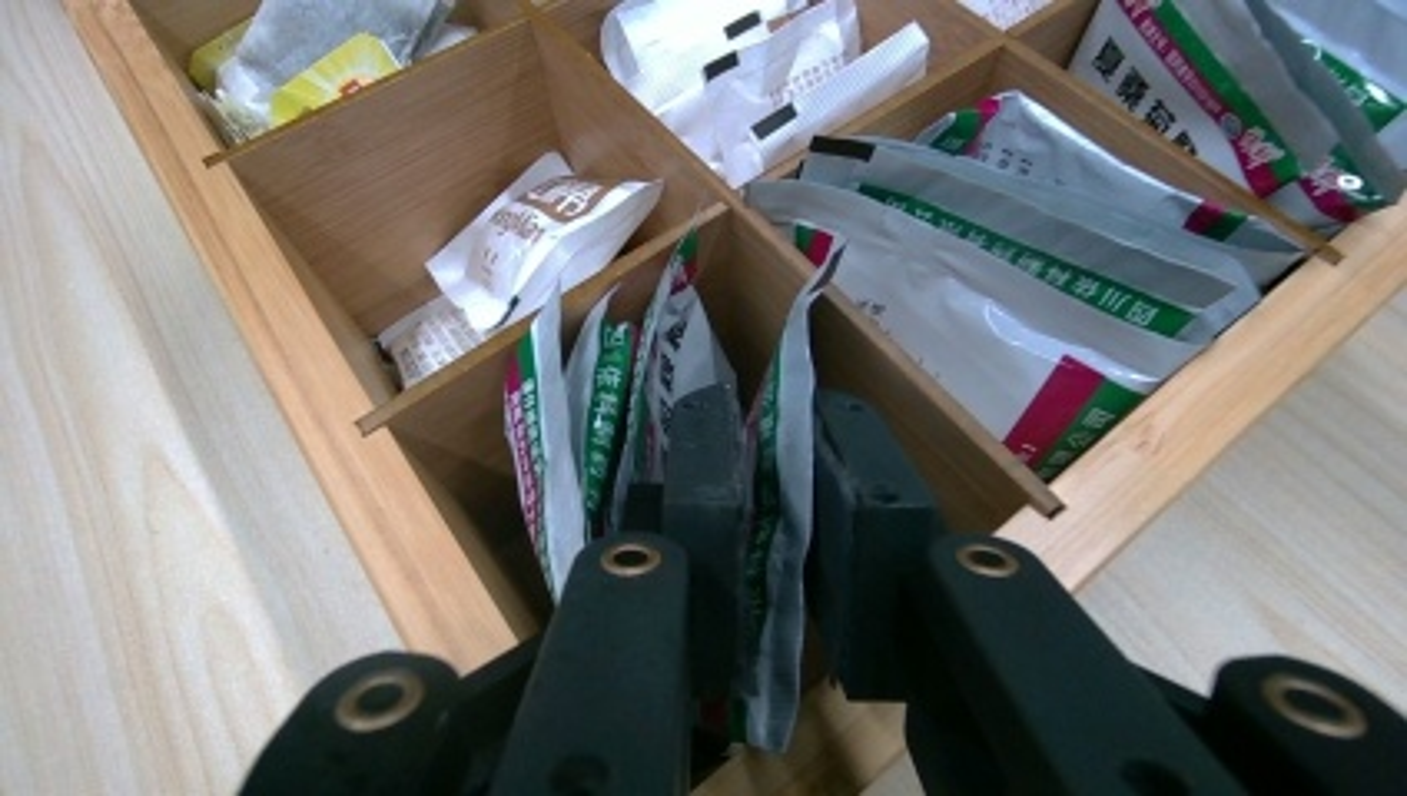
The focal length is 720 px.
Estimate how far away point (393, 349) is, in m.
0.17
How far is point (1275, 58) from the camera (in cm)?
12.1
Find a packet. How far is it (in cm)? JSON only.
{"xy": [1010, 134], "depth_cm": 13.8}
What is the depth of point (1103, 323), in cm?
11.0
